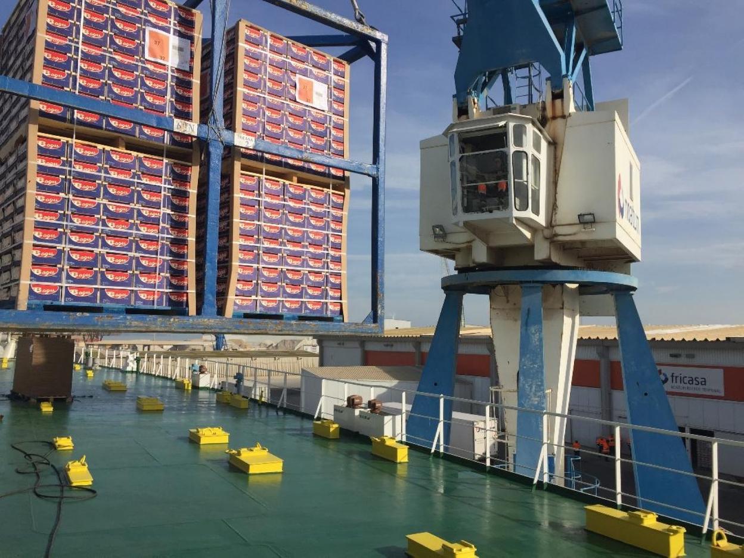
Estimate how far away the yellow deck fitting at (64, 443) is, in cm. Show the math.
Endpoints: (52, 443), (74, 443)
Real size ~ 35.7 cm
Apparent size = 74 - 52 = 22 px
Focal length ~ 590 px
Depth = focal length * real size / apparent size = 590 * 35.7 / 22 = 957.4 cm
